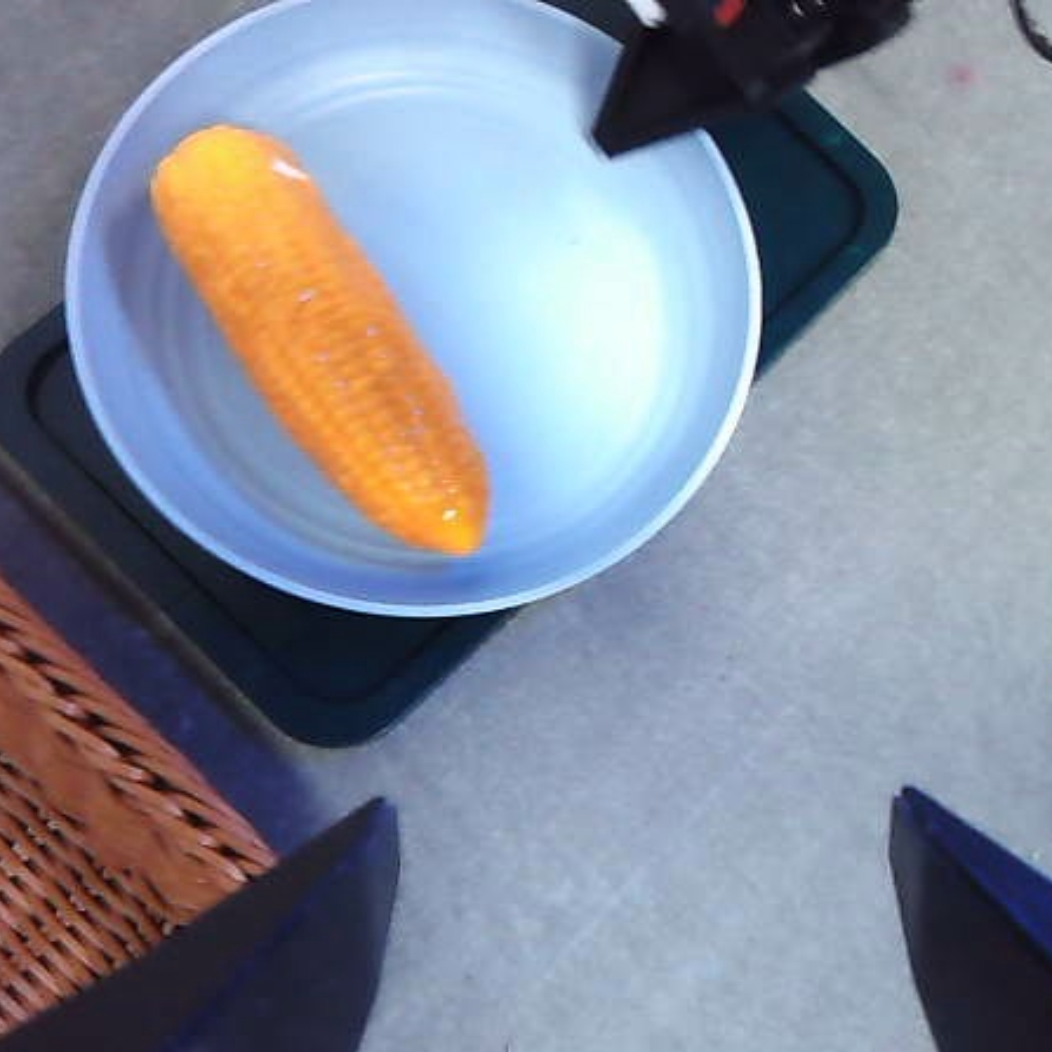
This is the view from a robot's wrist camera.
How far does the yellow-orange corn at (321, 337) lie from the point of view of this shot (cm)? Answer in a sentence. The yellow-orange corn at (321, 337) appears at a camera distance of 29.5 cm.
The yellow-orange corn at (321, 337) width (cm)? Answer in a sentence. The width across the yellow-orange corn at (321, 337) works out to 4.6 cm.
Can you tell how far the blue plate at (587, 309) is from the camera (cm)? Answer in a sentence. Looking through the camera, the blue plate at (587, 309) is about 35.9 cm away.
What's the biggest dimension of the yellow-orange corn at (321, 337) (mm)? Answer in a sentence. Physically, the yellow-orange corn at (321, 337) is about 140 mm in length.
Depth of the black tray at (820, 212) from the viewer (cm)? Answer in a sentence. The camera sees the black tray at (820, 212) at a depth of 37.5 cm.
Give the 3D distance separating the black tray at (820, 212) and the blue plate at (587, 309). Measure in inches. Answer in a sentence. The blue plate at (587, 309) lies at a distance from the black tray at (820, 212) of about 3.6 in.
